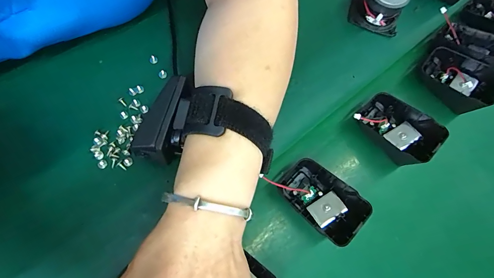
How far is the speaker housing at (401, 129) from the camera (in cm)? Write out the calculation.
Edge pixels: (366, 102), (433, 155)
Actual span ≈ 7.9 cm
Apparent span = √((433 − 366)² + (155 − 102)²) = 85 px
Focal length ≈ 300 px
Distance = focal length × actual span ÷ apparent span = 300 × 7.9 ÷ 85 = 27.9 cm
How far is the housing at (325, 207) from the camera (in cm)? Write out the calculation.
Edge pixels: (286, 171), (360, 229)
Actual span ≈ 7.8 cm
Apparent span = √((360 − 286)² + (229 − 171)²) = 94 px
Distance = focal length × actual span ÷ apparent span = 300 × 7.8 ÷ 94 = 24.9 cm
